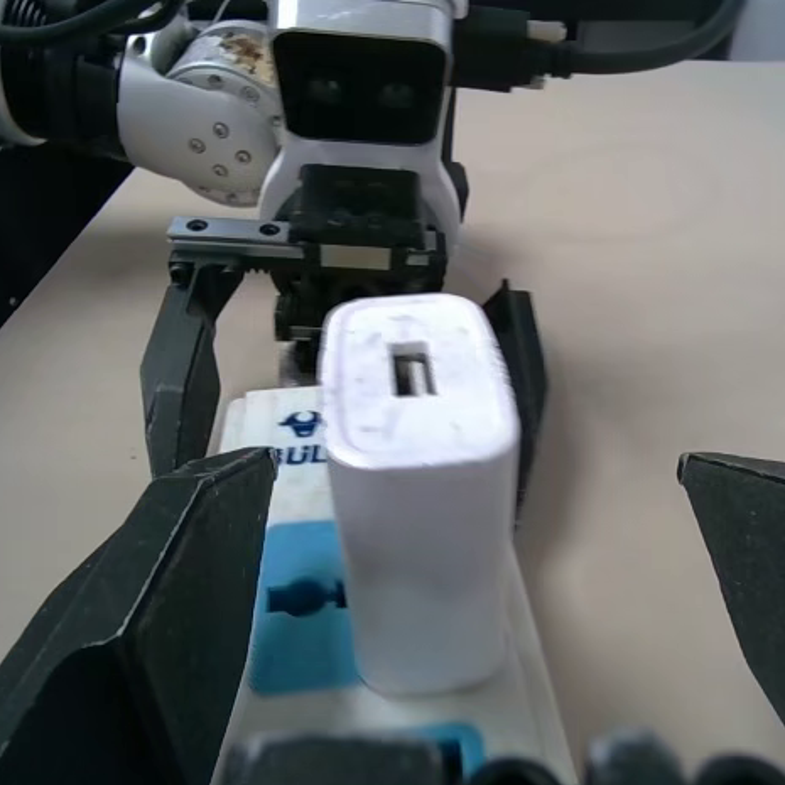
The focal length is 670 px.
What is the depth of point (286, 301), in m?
0.204
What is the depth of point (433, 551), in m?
0.093
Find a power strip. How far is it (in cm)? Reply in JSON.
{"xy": [303, 682], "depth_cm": 11.1}
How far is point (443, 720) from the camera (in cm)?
10.8
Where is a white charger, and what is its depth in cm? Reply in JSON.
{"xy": [419, 397], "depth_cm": 9.5}
